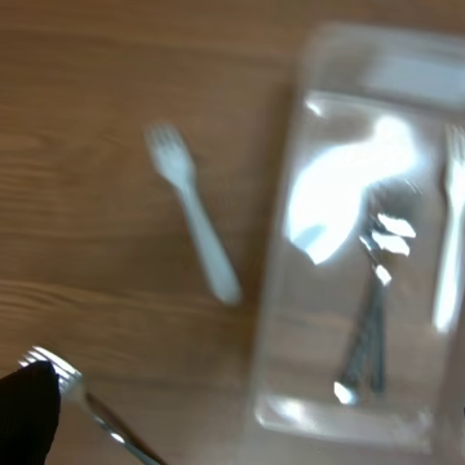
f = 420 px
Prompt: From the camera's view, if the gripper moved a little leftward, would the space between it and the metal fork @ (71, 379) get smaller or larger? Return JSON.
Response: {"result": "smaller"}

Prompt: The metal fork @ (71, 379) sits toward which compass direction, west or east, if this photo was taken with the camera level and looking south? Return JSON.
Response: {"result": "east"}

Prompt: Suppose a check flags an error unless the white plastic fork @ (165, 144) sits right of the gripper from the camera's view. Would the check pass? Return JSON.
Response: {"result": "no"}

